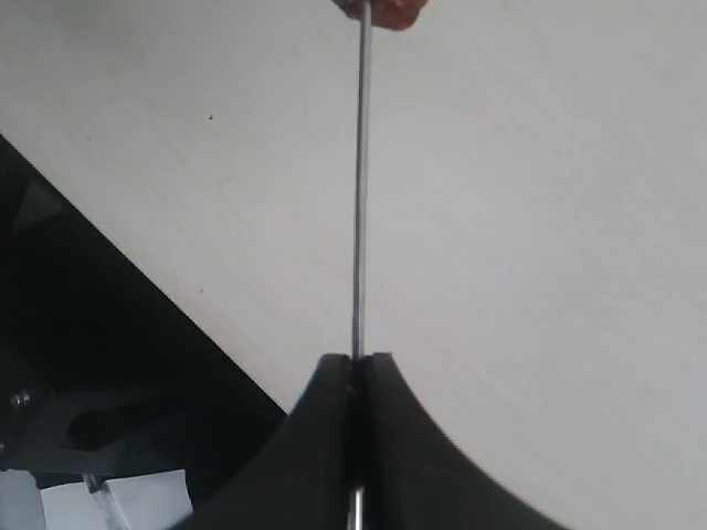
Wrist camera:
Camera distance of the spot at (122, 467)?
a. 0.404 m
b. 0.587 m
Answer:
a
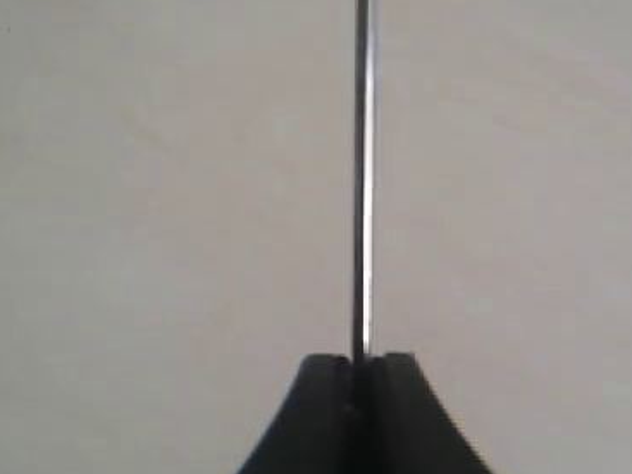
Camera distance of the spot at (276, 152)?
a. 1.479 m
b. 0.165 m
c. 0.712 m
d. 0.343 m
Answer:
d
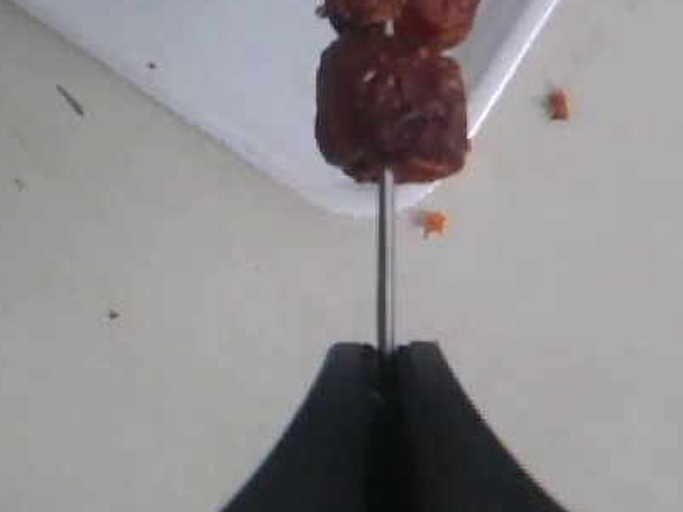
Camera distance of the spot at (639, 61)?
a. 0.216 m
b. 0.118 m
Answer:
a
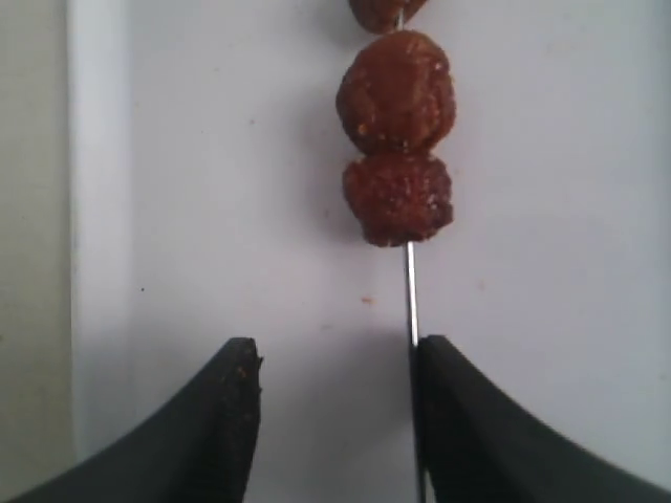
Camera distance of the spot at (143, 428)?
a. 0.079 m
b. 0.362 m
c. 0.169 m
Answer:
a
